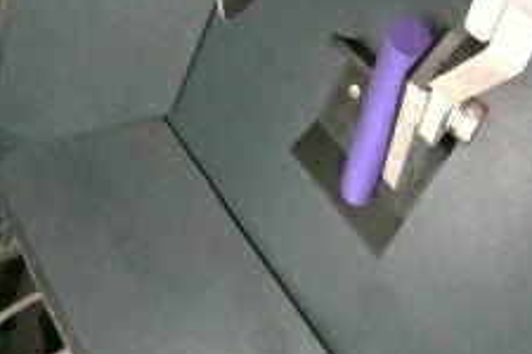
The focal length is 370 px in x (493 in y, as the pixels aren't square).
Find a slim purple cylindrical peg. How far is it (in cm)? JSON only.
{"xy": [377, 114], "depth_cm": 28.0}
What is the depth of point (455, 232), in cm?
34.7
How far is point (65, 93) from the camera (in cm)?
47.6
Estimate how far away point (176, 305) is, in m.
0.430
